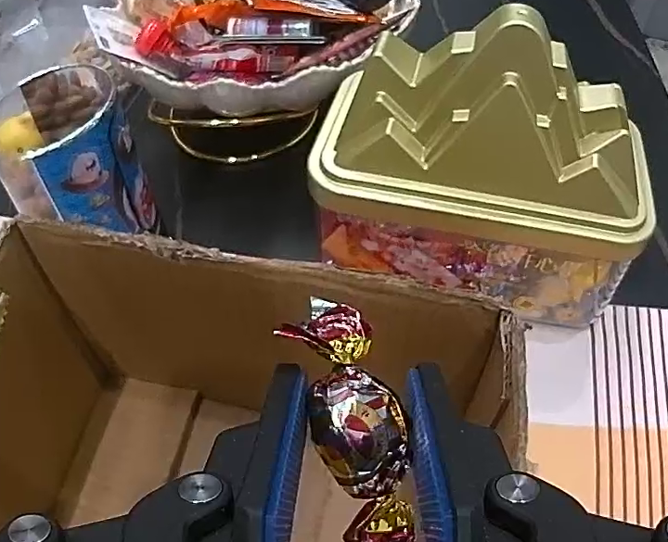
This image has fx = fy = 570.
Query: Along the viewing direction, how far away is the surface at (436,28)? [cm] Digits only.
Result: 62.1
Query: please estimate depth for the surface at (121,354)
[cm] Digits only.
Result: 32.7
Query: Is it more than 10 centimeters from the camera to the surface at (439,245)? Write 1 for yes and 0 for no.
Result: 1
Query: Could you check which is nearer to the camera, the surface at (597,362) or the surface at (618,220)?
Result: surface at (618,220)
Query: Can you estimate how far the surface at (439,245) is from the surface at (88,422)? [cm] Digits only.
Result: 24.8
